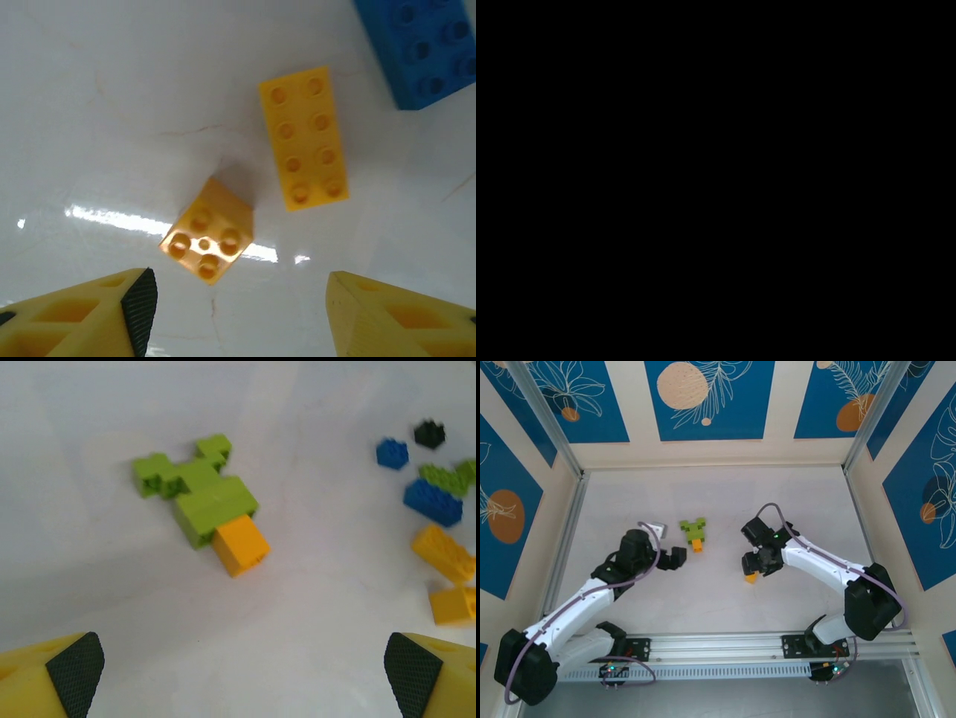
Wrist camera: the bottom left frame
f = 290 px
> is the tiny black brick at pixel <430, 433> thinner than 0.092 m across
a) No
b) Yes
b)
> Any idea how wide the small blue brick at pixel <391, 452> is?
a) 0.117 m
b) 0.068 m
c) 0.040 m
c)
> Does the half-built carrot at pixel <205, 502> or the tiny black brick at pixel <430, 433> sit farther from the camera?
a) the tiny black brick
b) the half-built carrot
a)
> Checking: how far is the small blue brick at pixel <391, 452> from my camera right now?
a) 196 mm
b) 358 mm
b)
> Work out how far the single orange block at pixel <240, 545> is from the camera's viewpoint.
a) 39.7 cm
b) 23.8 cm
b)
